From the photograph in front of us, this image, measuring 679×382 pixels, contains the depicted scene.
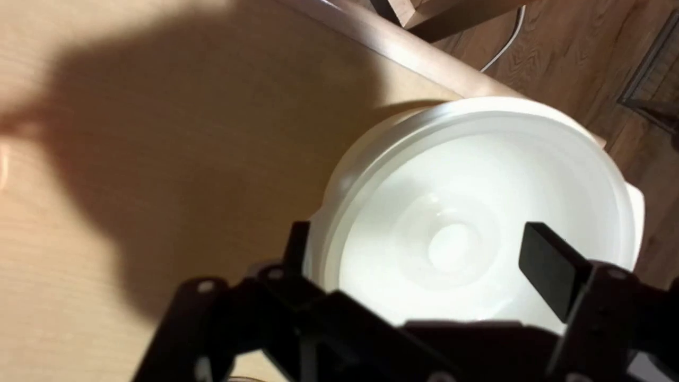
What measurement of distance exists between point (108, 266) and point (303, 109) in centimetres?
19.2

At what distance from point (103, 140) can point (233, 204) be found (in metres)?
0.099

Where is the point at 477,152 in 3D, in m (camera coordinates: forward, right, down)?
(0.266, 0.092, -0.027)

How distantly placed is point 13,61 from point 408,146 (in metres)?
0.254

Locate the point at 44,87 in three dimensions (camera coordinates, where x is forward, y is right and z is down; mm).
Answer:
(256, -195, -68)

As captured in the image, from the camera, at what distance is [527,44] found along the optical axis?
116.3cm

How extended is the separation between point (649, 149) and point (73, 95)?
65.95 inches

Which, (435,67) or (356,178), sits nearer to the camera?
(356,178)

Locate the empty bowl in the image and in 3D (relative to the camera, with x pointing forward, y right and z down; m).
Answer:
(477, 158), at (0.271, 0.094, -0.023)

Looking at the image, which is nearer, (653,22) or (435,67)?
(435,67)

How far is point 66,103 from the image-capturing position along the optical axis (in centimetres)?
26.1

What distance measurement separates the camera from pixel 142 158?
11.01 inches

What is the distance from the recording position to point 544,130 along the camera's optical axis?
0.783ft

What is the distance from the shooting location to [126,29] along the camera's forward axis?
0.824 ft

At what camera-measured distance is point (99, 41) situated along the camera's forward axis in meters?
0.251

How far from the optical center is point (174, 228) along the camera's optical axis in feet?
0.981

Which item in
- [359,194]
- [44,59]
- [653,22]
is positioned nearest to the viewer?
[359,194]

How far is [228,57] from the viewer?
26.6cm
